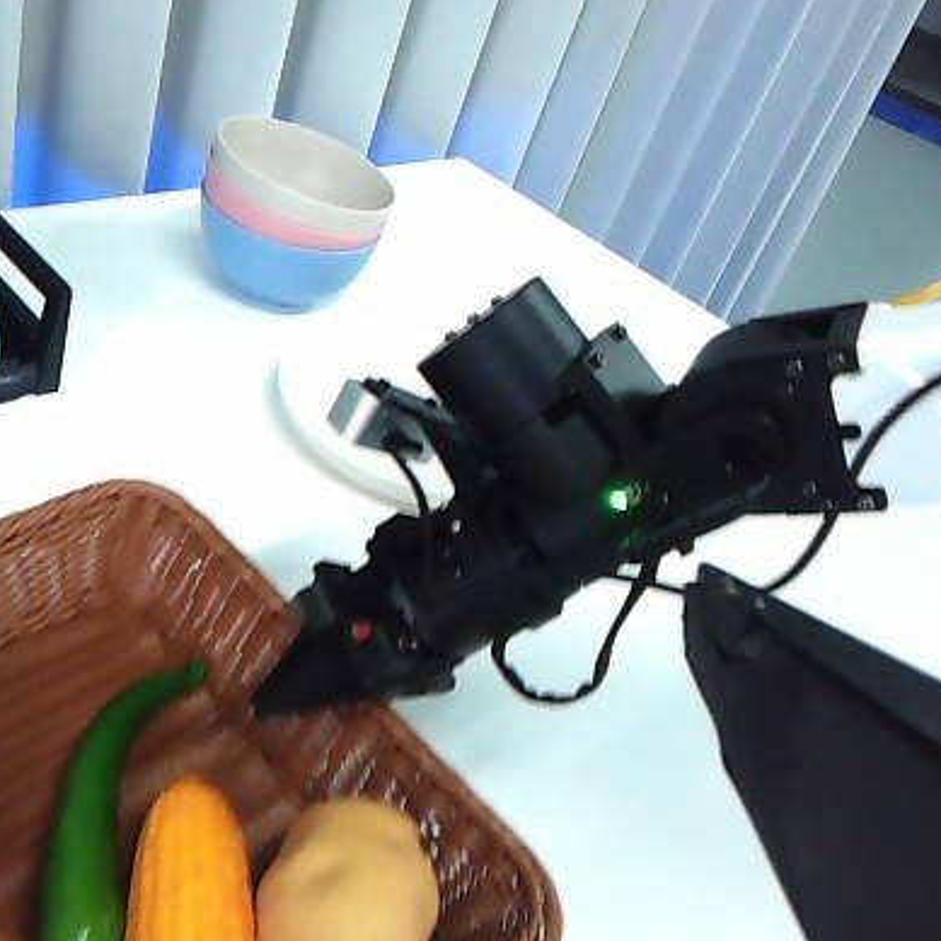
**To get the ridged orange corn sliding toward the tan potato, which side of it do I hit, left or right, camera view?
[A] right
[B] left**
B

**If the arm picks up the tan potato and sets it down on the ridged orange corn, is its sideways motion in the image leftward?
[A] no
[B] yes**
B

